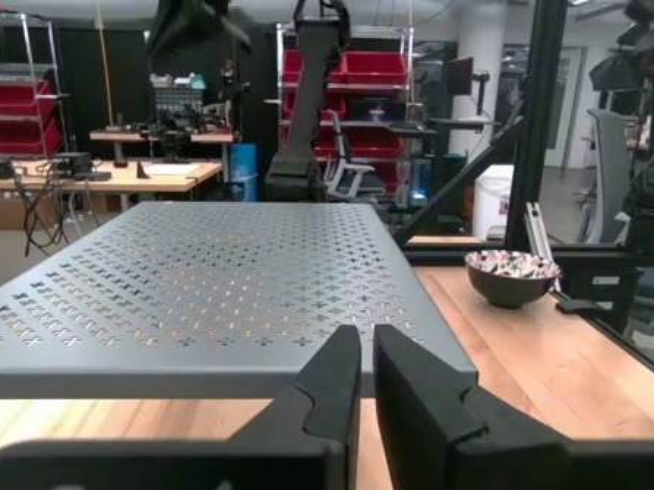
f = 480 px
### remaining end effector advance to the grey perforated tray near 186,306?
4.6 in forward.

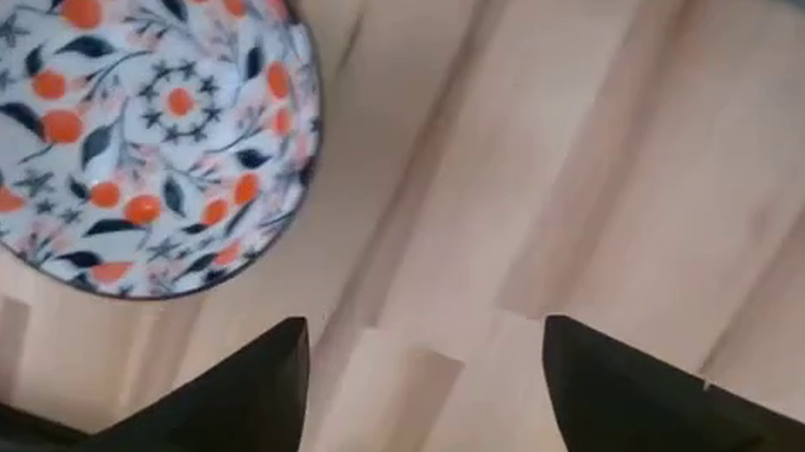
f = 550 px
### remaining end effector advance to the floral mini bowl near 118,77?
4.2 in forward.

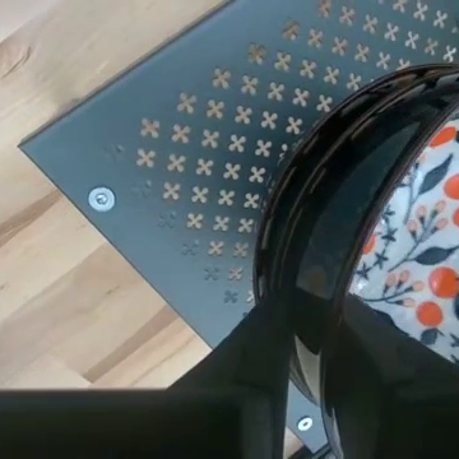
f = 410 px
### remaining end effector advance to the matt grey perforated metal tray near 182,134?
2.6 in forward.

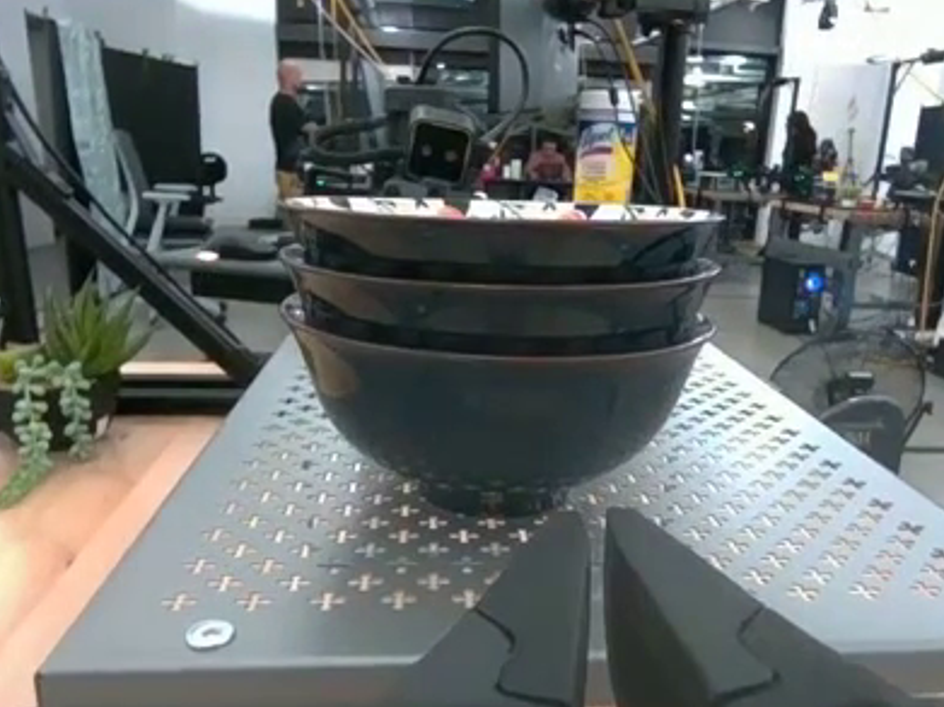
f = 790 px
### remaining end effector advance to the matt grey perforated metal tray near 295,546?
3.0 in forward.

